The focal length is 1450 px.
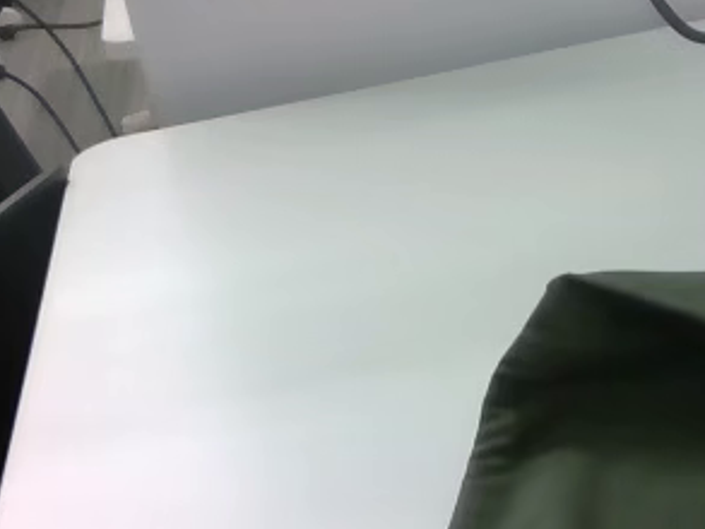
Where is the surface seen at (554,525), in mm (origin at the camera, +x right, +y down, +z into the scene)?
(58, 76, 418)

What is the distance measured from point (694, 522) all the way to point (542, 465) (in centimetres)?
5.5

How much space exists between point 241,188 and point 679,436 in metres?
0.322

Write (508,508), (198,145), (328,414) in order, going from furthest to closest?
(198,145) → (328,414) → (508,508)

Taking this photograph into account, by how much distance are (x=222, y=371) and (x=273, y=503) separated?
0.312 ft

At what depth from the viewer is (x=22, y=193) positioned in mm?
728

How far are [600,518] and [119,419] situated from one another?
19.4 cm

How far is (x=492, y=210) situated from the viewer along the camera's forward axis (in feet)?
2.084

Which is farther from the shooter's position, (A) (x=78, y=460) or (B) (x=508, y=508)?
(A) (x=78, y=460)

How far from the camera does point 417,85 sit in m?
0.806

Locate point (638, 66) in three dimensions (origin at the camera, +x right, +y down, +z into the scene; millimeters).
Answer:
(152, -106, 767)

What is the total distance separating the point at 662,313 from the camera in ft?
1.551

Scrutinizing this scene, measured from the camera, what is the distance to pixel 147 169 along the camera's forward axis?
2.496ft

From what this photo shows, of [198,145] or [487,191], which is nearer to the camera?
[487,191]

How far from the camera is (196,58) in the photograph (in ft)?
2.716

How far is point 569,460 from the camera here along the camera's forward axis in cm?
44.6

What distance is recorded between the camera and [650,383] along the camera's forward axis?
0.474 metres

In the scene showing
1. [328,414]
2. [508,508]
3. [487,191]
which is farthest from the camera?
[487,191]

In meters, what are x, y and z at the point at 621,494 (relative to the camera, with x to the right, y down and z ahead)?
(0.080, 0.068, 0.426)

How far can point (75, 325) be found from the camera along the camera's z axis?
0.611 meters

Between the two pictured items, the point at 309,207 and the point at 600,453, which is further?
the point at 309,207

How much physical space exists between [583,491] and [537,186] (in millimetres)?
243

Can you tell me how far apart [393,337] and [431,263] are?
0.061m
